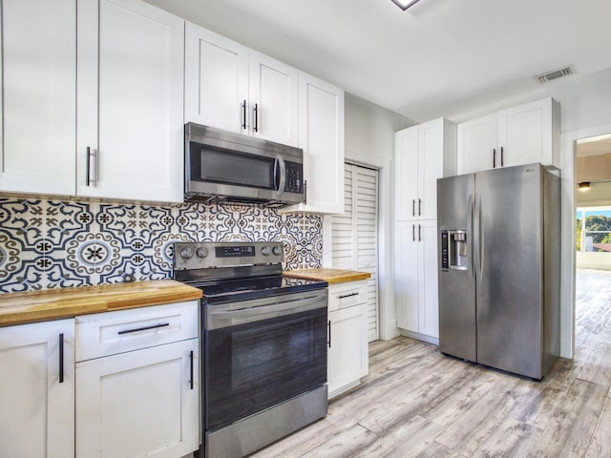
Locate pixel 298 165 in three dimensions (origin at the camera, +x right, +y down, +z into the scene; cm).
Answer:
(-5, -45, 221)

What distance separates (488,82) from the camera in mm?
2895

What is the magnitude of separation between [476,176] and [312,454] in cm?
249

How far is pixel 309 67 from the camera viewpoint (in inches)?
104

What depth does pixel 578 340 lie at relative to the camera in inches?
137

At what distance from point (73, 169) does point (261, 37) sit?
1.55m

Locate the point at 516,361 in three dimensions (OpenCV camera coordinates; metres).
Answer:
(1.73, 1.08, 2.55)

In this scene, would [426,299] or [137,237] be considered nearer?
[137,237]

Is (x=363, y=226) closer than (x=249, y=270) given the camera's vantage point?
No

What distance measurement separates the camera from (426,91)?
3.06 metres

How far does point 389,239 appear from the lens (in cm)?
358

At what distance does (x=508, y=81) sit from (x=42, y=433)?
157 inches

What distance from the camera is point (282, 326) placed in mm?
1797

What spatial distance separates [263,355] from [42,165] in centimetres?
140

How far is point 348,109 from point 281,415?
8.93ft

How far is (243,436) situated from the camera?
164cm

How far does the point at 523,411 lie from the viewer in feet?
6.88

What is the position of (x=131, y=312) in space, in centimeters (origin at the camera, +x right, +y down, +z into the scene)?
(-78, 37, 139)

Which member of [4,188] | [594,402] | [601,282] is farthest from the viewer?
[601,282]

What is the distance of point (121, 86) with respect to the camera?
1.59 meters

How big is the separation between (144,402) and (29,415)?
0.41 metres

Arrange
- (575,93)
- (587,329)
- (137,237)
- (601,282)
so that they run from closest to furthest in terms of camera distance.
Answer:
(137,237) → (575,93) → (587,329) → (601,282)

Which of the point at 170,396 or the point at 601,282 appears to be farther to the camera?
the point at 601,282
